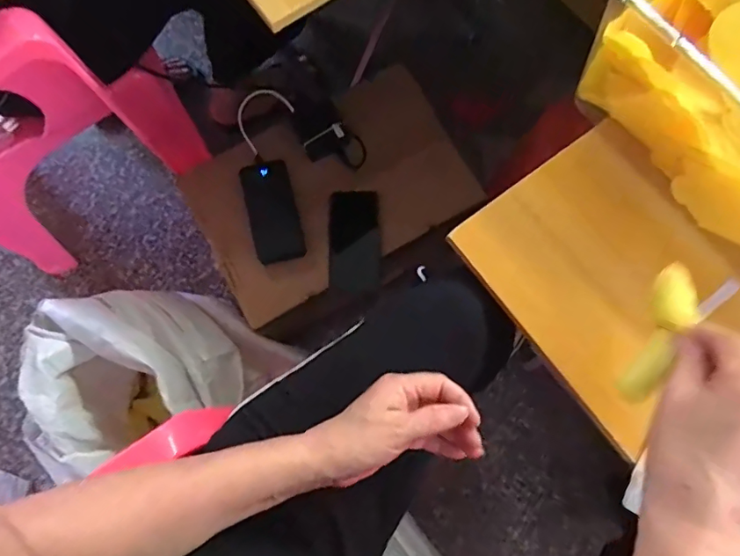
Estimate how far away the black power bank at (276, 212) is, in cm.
79.0
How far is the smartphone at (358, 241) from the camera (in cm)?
80.1
